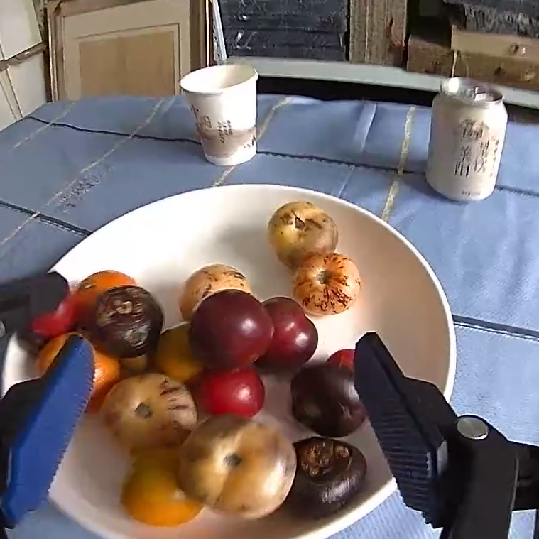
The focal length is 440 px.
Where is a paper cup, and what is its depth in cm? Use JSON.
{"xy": [221, 96], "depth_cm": 37.6}
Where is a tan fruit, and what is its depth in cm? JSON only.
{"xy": [300, 228], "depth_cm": 27.6}
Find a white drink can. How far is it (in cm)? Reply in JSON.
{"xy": [469, 113], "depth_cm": 28.6}
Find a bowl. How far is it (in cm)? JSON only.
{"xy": [161, 241], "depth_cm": 32.2}
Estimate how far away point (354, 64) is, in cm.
116.2
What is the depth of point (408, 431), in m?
0.079
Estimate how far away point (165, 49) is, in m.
1.233
